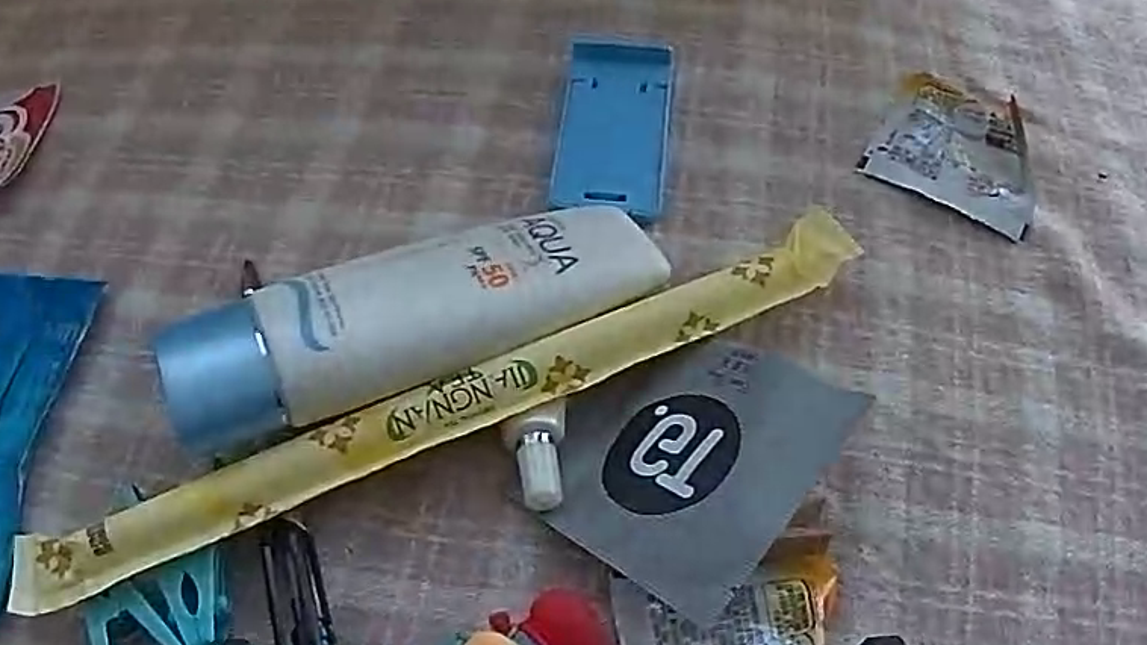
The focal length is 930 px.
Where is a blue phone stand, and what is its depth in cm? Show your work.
Position in the image: (610, 121)
Edge pixels: (557, 119), (671, 136)
Span in pixels = √((671 − 557)² + (136 − 119)²) = 115 px
Physical span ≈ 3.8 cm
Depth = focal length × physical span ÷ span in pixels = 930 × 3.8 ÷ 115 = 30.7 cm
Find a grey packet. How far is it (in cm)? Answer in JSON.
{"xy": [710, 471], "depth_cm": 22.4}
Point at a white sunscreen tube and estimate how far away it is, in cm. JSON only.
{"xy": [422, 321], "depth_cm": 23.2}
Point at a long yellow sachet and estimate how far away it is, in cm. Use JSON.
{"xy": [438, 409], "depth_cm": 23.4}
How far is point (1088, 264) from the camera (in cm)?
27.6
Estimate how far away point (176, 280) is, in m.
0.280
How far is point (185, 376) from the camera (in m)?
0.216
